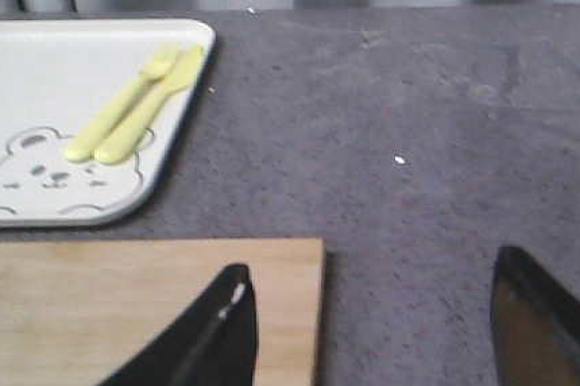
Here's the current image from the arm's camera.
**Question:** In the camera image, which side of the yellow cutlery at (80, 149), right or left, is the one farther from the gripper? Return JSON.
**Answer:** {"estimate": "left"}

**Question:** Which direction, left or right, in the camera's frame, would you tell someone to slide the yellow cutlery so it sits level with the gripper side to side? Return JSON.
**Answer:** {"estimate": "right"}

